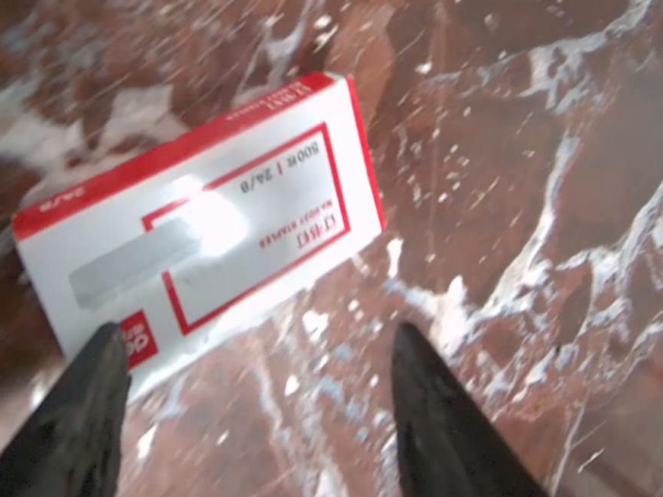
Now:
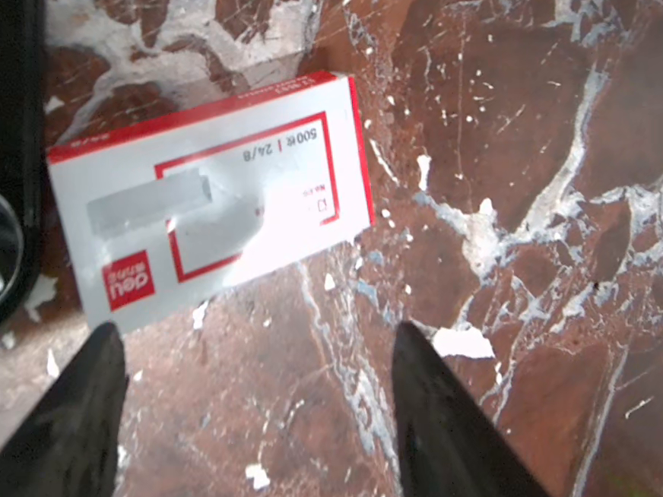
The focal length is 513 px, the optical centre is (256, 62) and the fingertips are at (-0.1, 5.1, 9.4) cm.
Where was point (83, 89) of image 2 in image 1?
[7, 207]
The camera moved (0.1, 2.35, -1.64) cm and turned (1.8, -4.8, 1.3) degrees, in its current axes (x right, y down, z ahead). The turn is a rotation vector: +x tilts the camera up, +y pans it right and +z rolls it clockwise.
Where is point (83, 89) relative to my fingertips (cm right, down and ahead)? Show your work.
In image 1: (7, 207)
Lens distortion: small
Corrected for the turn = (7, 207) rotated by (-1.8, 4.8, -1.3) degrees = (59, 224)
Shift in y = 224 - 89 = 135 px
Pixels from centre = 224 - 62 = 162 px
Depth = (focal length * move down - pixels from centre * move ahead) / shift = (513 * 2.35 - 162 * (-1.64)) / 135 = (1205.55 - (-265.68)) / 135 = 1471.23 / 135 = 10.9 cm
Right of the camera = (x - centre x) * depth / focal length = (83 - 256) * 10.9 / 513 = -3.7 cm
Down from the camera = (y - centre y) * depth / focal length = (89 - 62) * 10.9 / 513 = 0.6 cm
From the fingertips = (right, down, depth) - fingertips = (-3.7, 0.6, 10.9) - (-0.1, 5.1, 9.4) = (-3.6, -4.5, 1.5) cm
Would closing now pinch that exact spot? no
